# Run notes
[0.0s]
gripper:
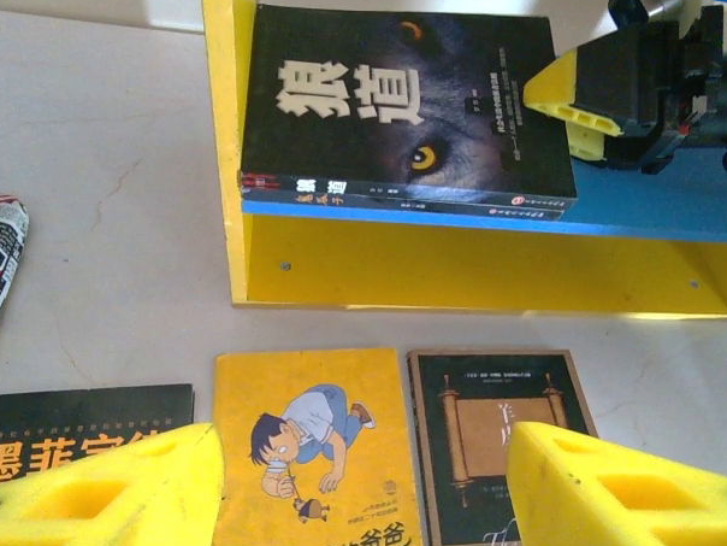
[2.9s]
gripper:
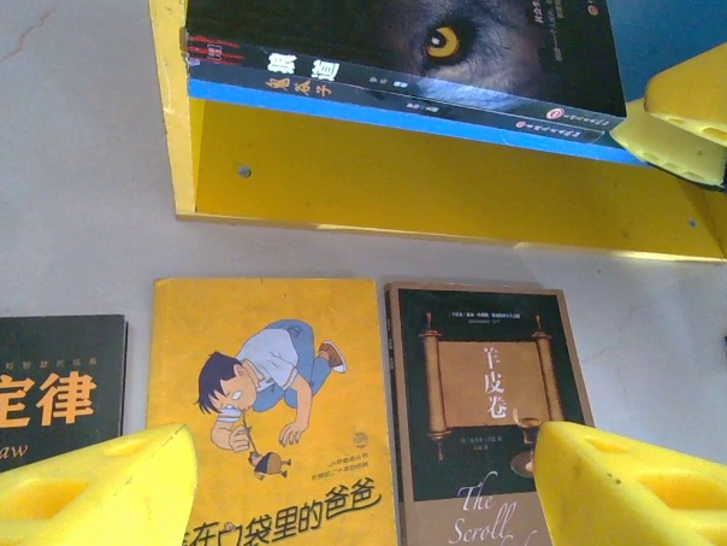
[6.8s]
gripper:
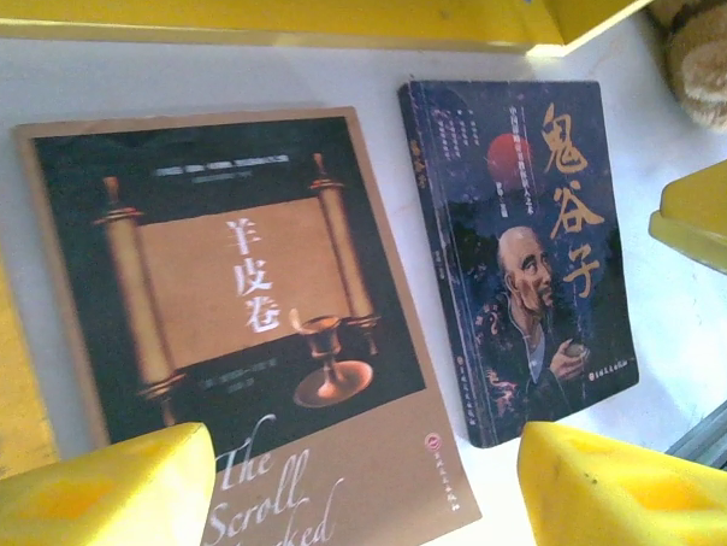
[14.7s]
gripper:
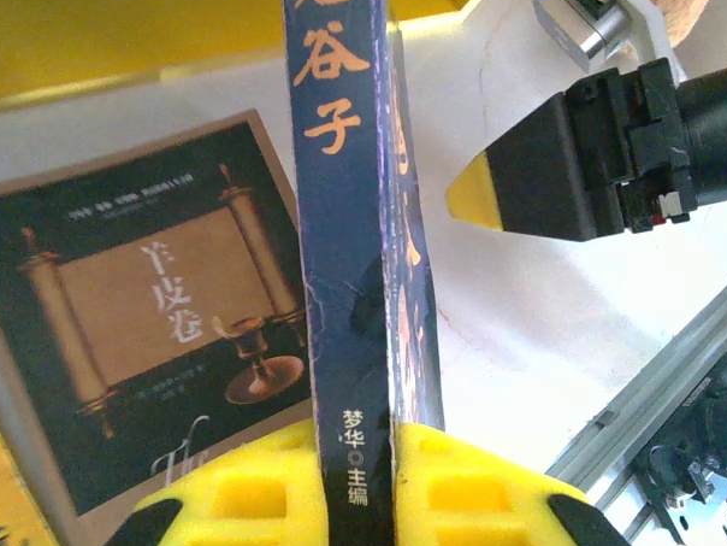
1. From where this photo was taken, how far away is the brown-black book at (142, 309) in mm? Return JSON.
{"answer_mm": 216}
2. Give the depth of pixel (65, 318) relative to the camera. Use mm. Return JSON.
{"answer_mm": 203}
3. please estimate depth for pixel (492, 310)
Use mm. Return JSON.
{"answer_mm": 318}
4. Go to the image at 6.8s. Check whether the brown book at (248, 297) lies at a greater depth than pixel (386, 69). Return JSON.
{"answer": false}
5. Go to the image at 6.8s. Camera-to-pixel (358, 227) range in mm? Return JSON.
{"answer_mm": 230}
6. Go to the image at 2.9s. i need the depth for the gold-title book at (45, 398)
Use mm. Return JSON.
{"answer_mm": 250}
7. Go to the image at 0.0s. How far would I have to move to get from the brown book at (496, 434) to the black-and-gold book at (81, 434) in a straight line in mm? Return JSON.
{"answer_mm": 299}
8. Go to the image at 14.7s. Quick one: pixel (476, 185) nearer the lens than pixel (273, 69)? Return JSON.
{"answer": true}
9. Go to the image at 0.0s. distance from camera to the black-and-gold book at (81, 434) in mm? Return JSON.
{"answer_mm": 314}
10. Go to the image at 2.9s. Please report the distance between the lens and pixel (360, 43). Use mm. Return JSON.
{"answer_mm": 198}
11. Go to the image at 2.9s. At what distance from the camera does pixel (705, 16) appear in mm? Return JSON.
{"answer_mm": 282}
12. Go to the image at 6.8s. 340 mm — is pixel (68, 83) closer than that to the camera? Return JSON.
{"answer": true}
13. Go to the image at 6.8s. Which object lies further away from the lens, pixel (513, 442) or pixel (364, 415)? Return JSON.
{"answer": "pixel (513, 442)"}
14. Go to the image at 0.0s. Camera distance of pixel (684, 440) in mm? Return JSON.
{"answer_mm": 409}
